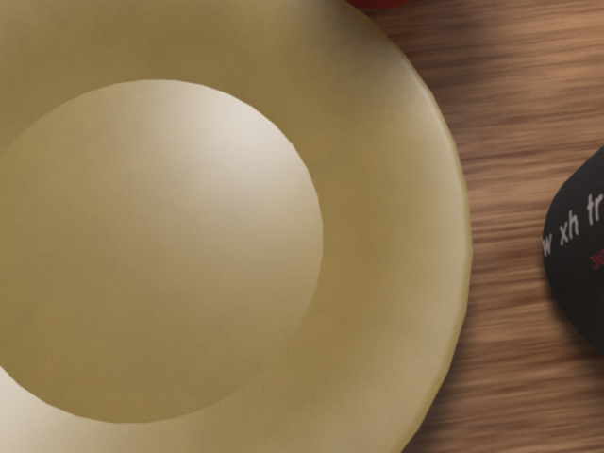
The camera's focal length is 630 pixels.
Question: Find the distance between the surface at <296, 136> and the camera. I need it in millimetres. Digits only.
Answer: 225

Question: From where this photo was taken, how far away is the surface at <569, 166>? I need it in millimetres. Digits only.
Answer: 227

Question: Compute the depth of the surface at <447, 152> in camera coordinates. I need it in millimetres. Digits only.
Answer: 203

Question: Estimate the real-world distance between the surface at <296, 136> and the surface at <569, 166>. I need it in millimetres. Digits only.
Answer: 99

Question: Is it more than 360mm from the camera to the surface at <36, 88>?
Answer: No.

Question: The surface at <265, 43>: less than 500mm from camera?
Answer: Yes.

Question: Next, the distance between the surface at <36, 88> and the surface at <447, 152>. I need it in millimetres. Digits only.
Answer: 147

